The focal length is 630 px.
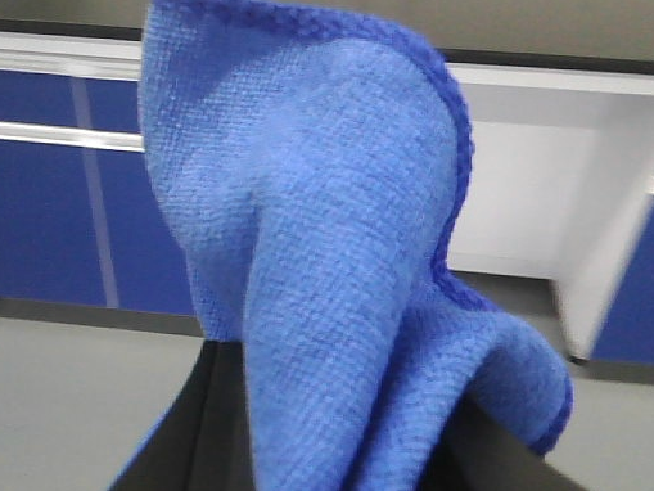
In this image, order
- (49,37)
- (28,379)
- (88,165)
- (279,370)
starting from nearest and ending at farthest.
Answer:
1. (279,370)
2. (49,37)
3. (88,165)
4. (28,379)

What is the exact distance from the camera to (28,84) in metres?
1.155

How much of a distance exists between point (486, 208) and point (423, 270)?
154.5 cm

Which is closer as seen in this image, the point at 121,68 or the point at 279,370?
the point at 279,370

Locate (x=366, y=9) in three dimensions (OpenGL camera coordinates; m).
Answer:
(0.072, 0.430, -1.152)

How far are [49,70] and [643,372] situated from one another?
1.410m

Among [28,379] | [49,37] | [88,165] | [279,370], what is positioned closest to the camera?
[279,370]

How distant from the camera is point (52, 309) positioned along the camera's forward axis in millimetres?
1578

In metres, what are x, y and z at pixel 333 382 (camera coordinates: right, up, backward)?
(0.001, -0.017, -0.083)

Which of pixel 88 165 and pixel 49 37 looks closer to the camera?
pixel 49 37

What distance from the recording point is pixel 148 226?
1.323m

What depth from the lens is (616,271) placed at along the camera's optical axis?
128.6 cm

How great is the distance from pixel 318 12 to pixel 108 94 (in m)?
1.145

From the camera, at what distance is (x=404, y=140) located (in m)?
0.097

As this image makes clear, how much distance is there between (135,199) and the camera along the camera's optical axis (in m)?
1.284

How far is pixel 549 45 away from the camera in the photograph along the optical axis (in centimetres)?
105.6

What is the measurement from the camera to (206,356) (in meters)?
0.106

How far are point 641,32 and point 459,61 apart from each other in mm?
363

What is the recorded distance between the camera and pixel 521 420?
0.103m

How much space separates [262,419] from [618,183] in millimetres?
1362

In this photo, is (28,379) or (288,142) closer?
(288,142)

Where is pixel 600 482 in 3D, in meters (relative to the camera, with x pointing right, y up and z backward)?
(0.521, -0.452, -1.263)

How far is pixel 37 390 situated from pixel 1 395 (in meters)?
0.070
